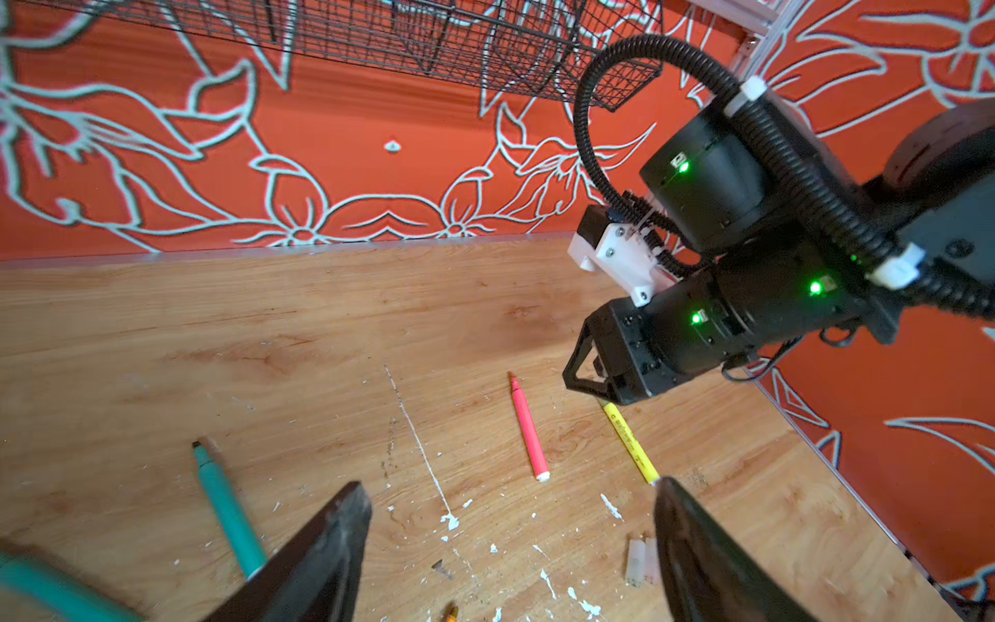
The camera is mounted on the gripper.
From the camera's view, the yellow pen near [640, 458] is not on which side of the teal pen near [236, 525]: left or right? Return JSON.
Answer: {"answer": "left"}
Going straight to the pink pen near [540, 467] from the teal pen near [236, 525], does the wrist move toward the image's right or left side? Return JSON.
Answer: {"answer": "right"}
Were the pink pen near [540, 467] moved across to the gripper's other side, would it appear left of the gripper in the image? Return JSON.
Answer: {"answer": "yes"}
